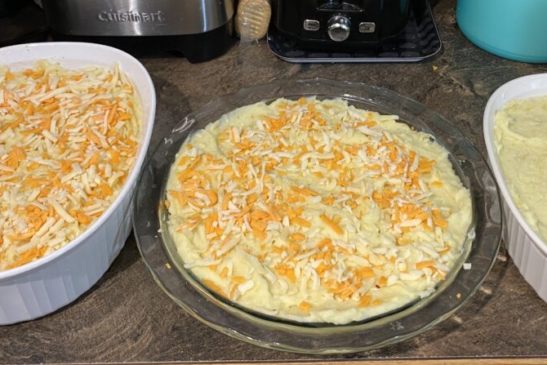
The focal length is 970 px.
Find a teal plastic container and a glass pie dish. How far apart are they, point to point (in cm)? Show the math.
Teal plastic container: at (530, 3), depth ~ 97.9 cm
Glass pie dish: at (321, 332), depth ~ 75.2 cm
Difference in the image plane ~ 35.3 cm
Depth difference = 97.9 - 75.2 = 22.7 cm
Distance = sqrt(difference in the image plane**2 + depth difference**2) = sqrt(35.3**2 + 22.7**2) = 42.0 cm
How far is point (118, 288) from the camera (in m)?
0.81
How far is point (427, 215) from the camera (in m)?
0.82
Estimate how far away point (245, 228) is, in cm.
81.8
